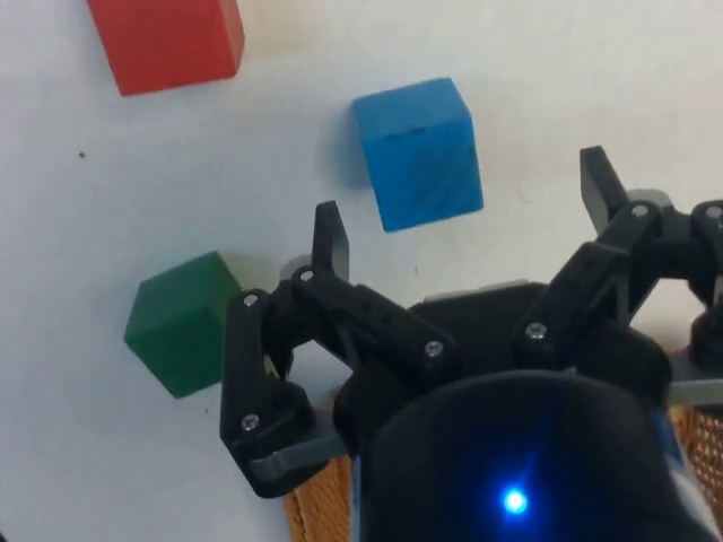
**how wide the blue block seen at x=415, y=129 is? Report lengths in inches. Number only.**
1.9

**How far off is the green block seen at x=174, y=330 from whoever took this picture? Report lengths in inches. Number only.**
13.7

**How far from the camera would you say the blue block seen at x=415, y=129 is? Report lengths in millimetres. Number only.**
294

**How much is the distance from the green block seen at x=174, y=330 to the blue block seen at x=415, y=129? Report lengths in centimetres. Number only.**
15.7

